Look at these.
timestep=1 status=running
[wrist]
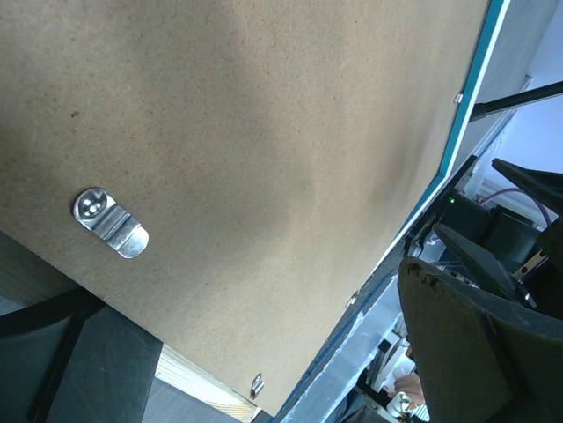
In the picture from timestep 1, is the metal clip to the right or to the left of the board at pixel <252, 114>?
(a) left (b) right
a
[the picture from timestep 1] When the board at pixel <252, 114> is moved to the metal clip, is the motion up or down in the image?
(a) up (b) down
b
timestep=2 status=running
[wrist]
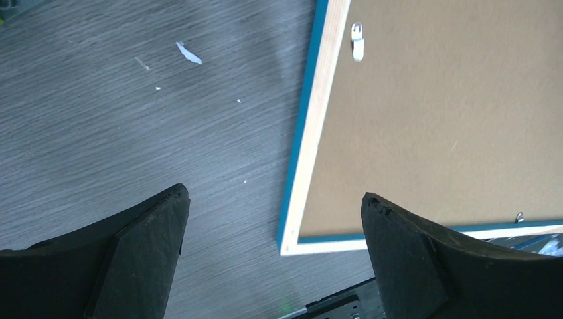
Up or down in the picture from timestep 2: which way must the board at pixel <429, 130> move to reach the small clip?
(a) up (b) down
a
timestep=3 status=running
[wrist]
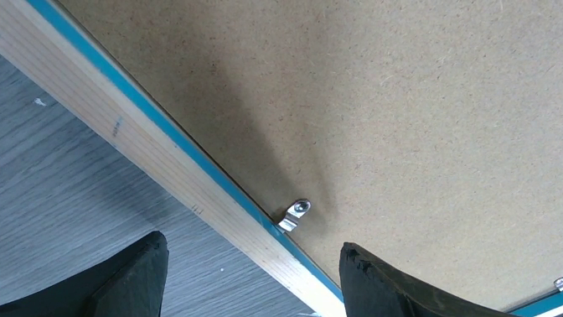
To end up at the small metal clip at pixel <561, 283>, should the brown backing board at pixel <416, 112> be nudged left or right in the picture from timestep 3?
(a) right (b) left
a
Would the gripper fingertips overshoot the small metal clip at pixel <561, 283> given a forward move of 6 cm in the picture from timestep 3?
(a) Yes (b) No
a
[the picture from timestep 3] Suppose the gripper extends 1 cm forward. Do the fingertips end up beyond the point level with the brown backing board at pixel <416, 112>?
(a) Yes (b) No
b
